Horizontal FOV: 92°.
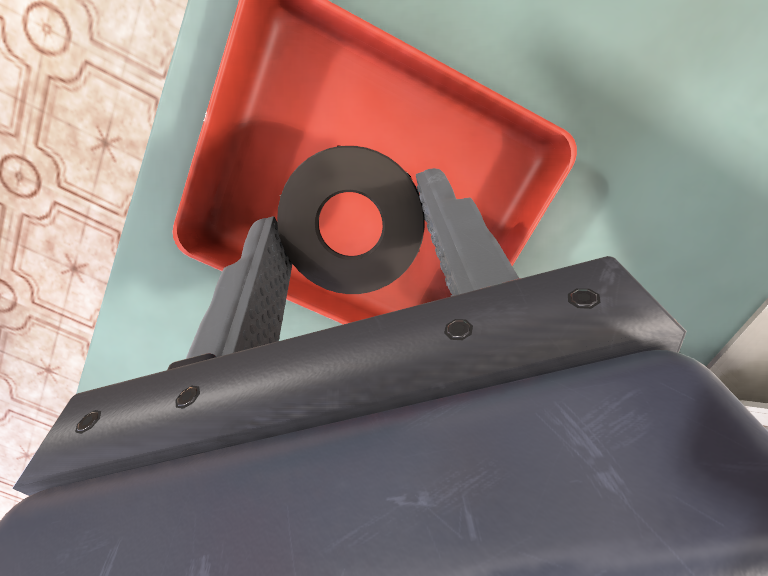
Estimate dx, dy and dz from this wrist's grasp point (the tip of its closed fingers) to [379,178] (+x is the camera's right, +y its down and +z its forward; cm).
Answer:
(1.2, -1.1, -1.6)

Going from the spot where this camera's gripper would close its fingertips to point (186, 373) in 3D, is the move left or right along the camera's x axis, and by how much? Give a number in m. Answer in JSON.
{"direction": "left", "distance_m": 0.025}

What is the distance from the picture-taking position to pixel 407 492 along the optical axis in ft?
0.15

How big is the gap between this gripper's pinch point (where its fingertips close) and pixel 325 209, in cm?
6.1

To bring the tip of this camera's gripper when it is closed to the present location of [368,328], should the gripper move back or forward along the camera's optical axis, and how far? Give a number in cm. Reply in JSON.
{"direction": "back", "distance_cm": 8.4}

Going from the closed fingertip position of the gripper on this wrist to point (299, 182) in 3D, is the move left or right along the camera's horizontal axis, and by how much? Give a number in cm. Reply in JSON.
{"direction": "left", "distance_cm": 1.8}

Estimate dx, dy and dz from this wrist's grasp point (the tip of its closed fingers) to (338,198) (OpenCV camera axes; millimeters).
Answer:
(-12, -20, 54)

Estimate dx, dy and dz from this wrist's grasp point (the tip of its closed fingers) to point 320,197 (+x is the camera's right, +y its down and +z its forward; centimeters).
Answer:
(-1.0, -0.4, -1.3)

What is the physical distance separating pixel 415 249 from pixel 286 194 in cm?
5.3

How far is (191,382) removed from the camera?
0.232 feet

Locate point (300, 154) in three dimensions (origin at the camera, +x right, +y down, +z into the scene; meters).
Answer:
(-0.045, -0.072, 0.200)

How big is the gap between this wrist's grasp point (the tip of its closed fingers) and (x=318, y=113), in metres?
0.08

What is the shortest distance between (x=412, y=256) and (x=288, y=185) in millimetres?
54

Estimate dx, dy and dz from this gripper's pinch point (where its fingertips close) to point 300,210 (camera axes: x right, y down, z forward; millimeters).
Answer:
(-18, 0, -11)

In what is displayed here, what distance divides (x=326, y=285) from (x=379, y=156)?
54 mm

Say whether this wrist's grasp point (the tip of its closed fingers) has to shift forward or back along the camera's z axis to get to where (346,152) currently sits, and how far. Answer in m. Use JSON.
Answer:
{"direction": "back", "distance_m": 0.018}

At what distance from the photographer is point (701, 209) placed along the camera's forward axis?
208 millimetres

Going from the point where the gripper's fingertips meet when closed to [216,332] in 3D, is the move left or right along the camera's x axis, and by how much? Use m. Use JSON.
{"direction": "left", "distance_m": 0.032}

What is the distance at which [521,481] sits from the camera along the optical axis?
43 mm

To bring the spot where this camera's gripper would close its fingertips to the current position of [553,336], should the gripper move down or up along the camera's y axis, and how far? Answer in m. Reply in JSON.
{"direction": "down", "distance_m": 0.037}
